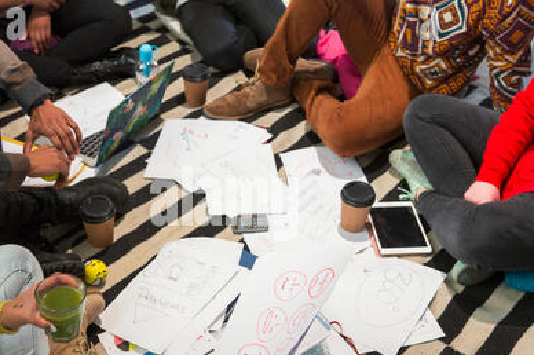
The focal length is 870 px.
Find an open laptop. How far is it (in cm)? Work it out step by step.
Location: (125, 120)
Opposite edges: (84, 163), (174, 62)
Size in pixels = sqrt((174 - 84)**2 + (163 - 62)**2) = 135 px
Physical size ~ 35.8 cm
Distance = focal length * physical size / size in pixels = 870 * 35.8 / 135 = 230.7 cm
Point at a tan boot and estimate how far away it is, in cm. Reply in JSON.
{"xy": [77, 346], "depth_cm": 180.9}
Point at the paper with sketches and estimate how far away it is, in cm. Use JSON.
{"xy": [275, 311], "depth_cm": 174.0}
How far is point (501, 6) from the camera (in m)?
2.034
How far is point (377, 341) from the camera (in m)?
1.934
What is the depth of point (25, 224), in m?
2.116
